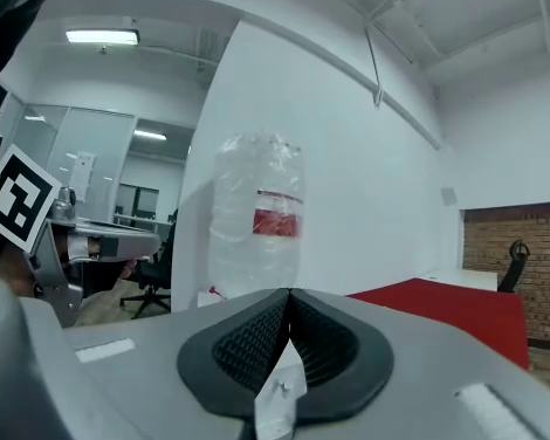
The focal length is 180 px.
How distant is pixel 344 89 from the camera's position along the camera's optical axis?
2.764ft

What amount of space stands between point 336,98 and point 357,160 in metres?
0.38

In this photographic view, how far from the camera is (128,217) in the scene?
354.2 cm

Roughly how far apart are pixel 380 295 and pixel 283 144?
943 millimetres

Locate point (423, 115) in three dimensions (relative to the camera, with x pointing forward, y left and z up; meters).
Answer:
(1.191, -1.431, 0.984)

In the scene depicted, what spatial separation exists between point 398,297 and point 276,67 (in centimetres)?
134.4

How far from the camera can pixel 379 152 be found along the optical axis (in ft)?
3.13

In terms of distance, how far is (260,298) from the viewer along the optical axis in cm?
10.0

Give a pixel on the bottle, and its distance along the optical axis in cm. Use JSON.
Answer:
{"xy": [254, 219], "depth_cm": 38.5}

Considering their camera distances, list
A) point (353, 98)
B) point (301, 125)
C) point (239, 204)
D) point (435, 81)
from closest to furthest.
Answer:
1. point (239, 204)
2. point (301, 125)
3. point (353, 98)
4. point (435, 81)

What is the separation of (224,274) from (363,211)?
0.78 meters

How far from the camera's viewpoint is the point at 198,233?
0.59 metres

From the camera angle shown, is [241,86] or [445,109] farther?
[445,109]

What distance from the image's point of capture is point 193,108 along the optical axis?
2.10 meters

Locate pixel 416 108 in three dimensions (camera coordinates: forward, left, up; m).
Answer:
(1.133, -1.290, 0.999)

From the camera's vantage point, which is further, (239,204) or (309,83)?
(309,83)

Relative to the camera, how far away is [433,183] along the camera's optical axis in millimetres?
1314

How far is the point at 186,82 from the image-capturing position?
2.00 metres
